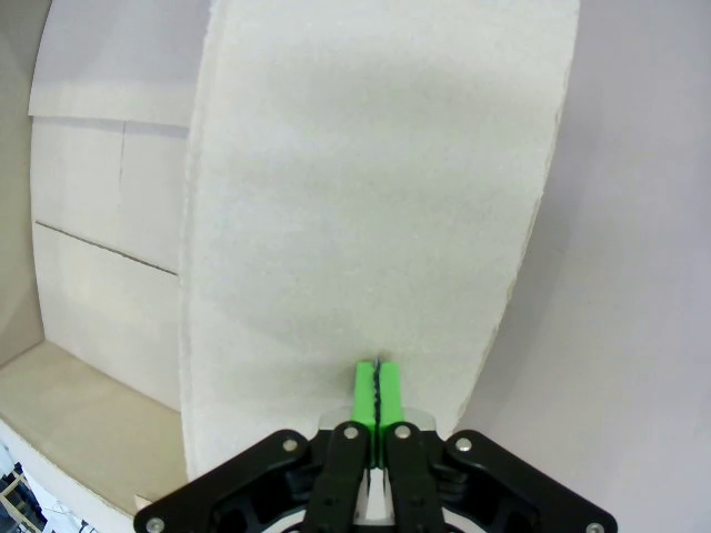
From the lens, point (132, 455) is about 239 mm away.
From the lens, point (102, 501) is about 197 mm away.
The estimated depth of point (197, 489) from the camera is 77 mm.
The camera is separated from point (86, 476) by 207 mm.
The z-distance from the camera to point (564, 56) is 95 mm.
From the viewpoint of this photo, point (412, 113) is 104 mm away.
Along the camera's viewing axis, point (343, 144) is 107 mm out.
